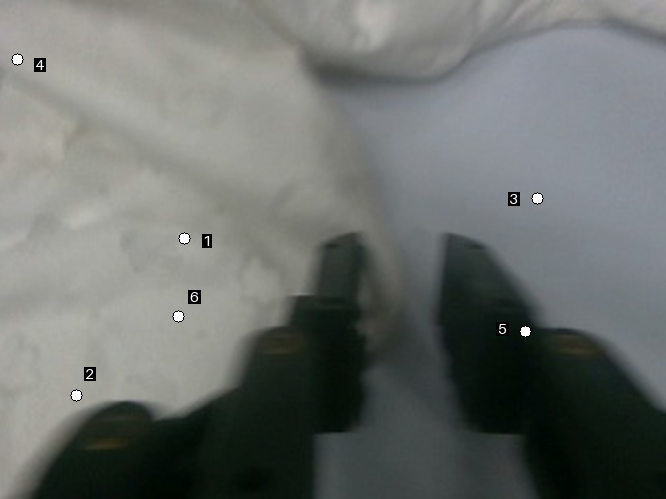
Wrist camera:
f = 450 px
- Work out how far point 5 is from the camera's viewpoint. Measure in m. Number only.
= 0.073
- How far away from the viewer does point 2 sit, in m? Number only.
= 0.101
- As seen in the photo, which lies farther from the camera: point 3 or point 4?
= point 4
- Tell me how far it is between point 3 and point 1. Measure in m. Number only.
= 0.097
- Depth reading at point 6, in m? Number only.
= 0.107
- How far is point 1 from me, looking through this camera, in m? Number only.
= 0.120
